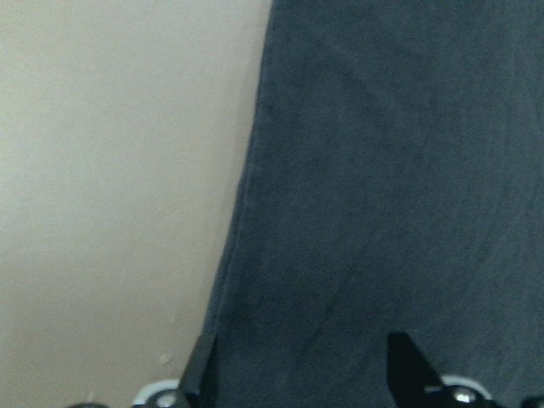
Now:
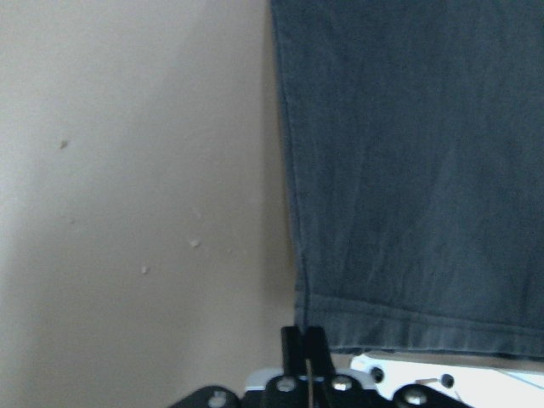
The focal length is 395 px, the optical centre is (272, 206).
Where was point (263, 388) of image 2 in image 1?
on the gripper
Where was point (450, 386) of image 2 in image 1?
out of view
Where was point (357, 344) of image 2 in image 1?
out of view
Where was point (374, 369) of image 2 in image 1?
out of view
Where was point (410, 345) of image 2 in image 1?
out of view
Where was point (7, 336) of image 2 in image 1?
out of view
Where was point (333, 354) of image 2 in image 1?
out of view
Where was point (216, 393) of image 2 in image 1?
on the gripper
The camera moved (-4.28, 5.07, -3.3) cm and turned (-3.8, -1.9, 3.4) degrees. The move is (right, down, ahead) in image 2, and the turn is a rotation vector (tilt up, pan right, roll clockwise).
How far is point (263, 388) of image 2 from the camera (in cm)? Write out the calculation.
Match in image 1: it moves with the camera, so can't triangulate
Depth by eye: about 11.0 cm
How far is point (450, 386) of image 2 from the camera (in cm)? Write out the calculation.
Match in image 1: out of view, so can't triangulate
Depth by eye: about 20.1 cm
